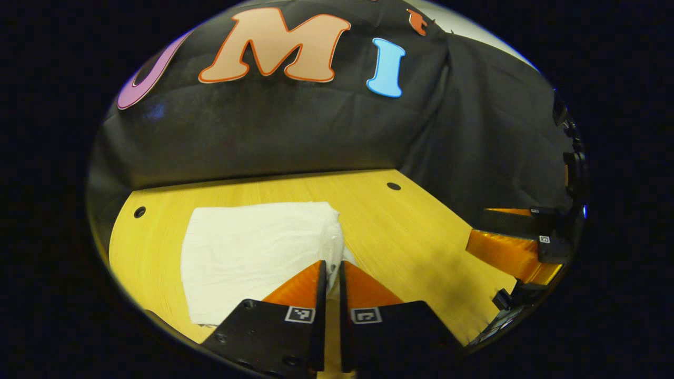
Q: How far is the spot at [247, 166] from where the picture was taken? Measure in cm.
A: 39.2
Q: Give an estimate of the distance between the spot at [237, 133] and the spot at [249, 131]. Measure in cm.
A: 2.9
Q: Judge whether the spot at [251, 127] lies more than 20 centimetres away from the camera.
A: Yes.
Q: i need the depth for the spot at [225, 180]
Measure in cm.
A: 39.3
